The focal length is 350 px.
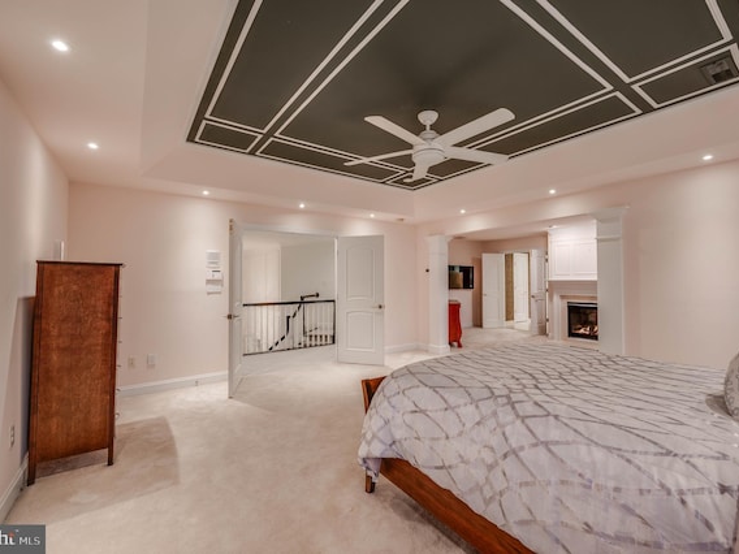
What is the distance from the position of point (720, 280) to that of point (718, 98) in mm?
1721

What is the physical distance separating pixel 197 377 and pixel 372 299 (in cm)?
270

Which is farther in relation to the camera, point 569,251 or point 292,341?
point 292,341

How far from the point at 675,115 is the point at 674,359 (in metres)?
2.44

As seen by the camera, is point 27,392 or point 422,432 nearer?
point 422,432

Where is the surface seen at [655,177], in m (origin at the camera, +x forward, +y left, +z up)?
(3.83, -3.13, 1.09)

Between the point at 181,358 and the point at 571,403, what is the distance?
432cm

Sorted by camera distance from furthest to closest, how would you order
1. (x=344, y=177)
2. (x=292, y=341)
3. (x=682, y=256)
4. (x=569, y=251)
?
(x=292, y=341) > (x=569, y=251) > (x=344, y=177) > (x=682, y=256)

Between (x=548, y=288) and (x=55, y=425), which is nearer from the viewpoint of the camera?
(x=55, y=425)

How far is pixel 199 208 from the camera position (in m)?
4.53

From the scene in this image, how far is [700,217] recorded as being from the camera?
11.6ft

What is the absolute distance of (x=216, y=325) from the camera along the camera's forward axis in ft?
15.2

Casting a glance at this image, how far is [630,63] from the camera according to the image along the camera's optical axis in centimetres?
234

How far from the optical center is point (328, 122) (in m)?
3.20

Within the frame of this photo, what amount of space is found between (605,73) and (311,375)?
4517 mm

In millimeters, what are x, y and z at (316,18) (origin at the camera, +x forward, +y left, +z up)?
(1934, 289, 1420)

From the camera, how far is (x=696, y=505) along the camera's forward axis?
102 centimetres

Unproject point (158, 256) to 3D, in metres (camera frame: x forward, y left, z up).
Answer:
(4.26, 2.55, 0.24)

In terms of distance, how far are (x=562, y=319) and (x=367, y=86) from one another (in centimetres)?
597

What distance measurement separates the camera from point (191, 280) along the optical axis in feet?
14.7

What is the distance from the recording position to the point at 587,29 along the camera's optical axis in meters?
2.03

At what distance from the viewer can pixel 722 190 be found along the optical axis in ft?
11.2

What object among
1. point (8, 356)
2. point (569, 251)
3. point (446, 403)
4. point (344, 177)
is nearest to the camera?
point (446, 403)
